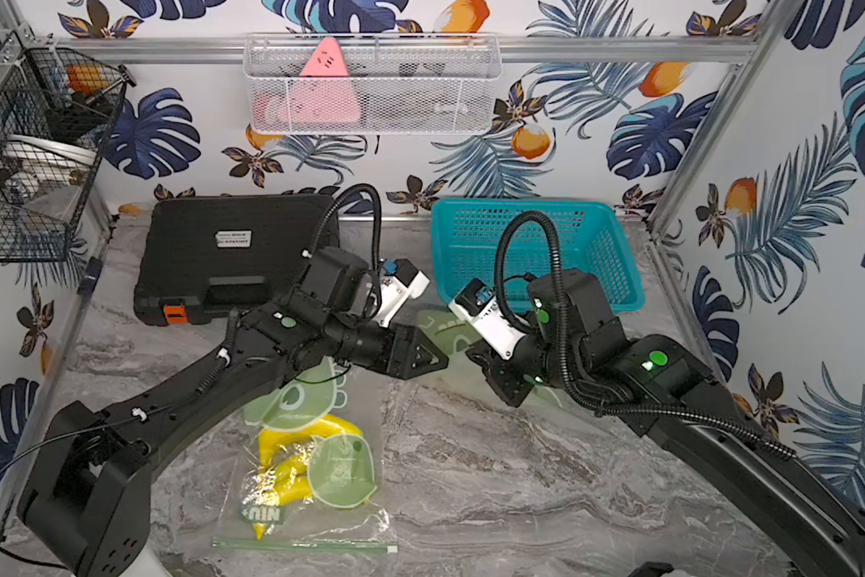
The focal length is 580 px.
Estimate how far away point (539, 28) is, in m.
0.940
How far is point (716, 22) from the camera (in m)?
0.938
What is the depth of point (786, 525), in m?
0.441
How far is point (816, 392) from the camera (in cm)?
84.0
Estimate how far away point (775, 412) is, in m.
0.930
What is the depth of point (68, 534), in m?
0.457
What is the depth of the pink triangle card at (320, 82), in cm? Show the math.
Real span ≈ 13.1 cm
Edge pixels: (320, 40), (320, 124)
Span in the image = 124 - 40 = 84 px
Depth = focal length · real span / span in the image = 580 · 13.1 / 84 = 90.5 cm
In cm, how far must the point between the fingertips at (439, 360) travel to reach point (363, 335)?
13.1
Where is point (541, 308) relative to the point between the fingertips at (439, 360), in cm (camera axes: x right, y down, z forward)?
7.2, -7.6, -19.6
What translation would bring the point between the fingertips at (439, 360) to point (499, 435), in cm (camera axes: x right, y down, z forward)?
12.2, 14.3, 16.6
